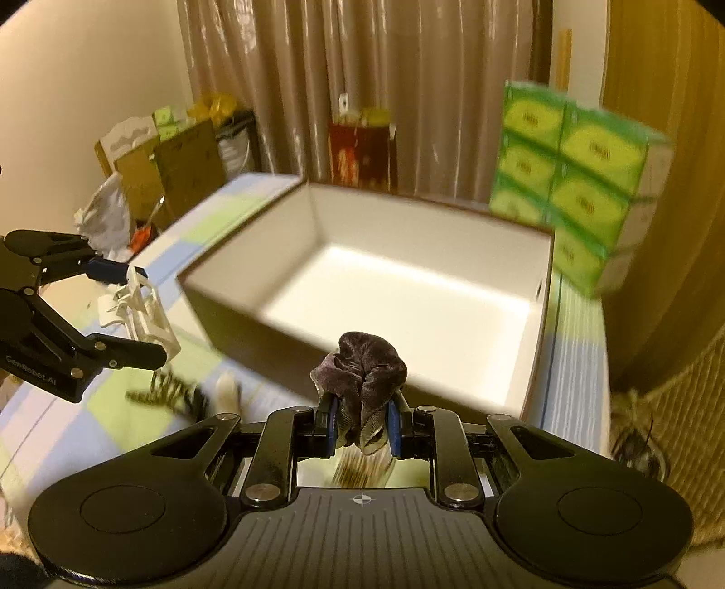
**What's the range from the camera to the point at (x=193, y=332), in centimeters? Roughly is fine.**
42 centimetres.

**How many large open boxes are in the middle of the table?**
One

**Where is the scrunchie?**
It is held between the gripper's jaws at the front.

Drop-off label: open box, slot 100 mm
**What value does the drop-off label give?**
The drop-off label gives 100 mm.

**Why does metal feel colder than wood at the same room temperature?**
Metal conducts heat away from your skin faster than wood does.

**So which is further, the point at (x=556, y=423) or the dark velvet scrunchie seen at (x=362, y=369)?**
The point at (x=556, y=423).

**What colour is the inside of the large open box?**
White

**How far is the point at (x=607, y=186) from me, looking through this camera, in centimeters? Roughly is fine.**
32 centimetres.

